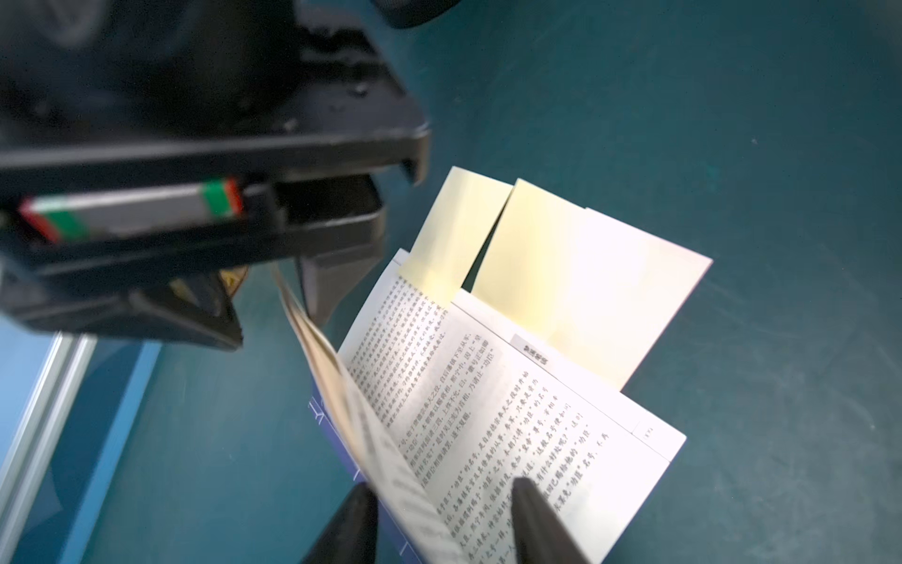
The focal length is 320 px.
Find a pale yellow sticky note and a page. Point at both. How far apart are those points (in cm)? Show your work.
Pale yellow sticky note: at (471, 198), depth ~ 20.2 cm
Page: at (490, 410), depth ~ 16.4 cm
Offset in the image plane ~ 11.3 cm
Depth offset = 20.2 - 16.4 = 3.8 cm
Straight-line distance = sqrt(offset in the image plane**2 + depth offset**2) = sqrt(11.3**2 + 3.8**2) = 11.9 cm
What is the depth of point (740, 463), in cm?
11.3
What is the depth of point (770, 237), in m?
0.124
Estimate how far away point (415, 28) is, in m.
0.283
